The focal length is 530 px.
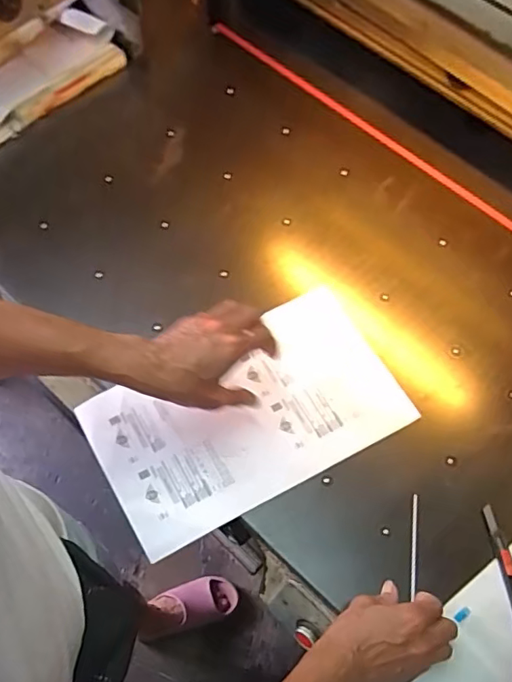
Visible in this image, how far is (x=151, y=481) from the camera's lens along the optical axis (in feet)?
1.91

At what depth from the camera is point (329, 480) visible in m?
0.58

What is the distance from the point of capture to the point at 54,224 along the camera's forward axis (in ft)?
2.65

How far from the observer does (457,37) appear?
2.375ft

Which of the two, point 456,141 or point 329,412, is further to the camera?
point 456,141

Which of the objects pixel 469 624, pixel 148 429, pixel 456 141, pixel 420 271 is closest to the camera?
pixel 469 624

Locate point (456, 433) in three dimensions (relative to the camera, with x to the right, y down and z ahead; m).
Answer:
(0.236, 0.118, 0.619)

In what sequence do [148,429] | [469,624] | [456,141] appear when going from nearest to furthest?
[469,624]
[148,429]
[456,141]

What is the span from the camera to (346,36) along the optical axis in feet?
2.86

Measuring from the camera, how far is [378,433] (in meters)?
0.61

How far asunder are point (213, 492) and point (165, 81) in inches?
28.91

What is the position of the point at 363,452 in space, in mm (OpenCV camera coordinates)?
(124, 136, 599)

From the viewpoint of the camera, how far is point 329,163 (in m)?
0.86

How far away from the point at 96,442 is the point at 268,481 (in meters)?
0.21

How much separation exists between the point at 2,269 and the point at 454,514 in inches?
26.11

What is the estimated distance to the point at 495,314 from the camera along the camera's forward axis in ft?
2.45

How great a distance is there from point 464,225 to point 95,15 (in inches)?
25.01

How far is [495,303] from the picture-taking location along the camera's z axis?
0.75 metres

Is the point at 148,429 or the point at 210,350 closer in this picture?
the point at 210,350

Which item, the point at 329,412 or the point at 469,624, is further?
the point at 329,412

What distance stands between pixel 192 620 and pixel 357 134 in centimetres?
111.3

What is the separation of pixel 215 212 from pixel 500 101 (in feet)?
1.20

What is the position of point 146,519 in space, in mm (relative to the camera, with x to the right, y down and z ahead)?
(-124, 205, 556)
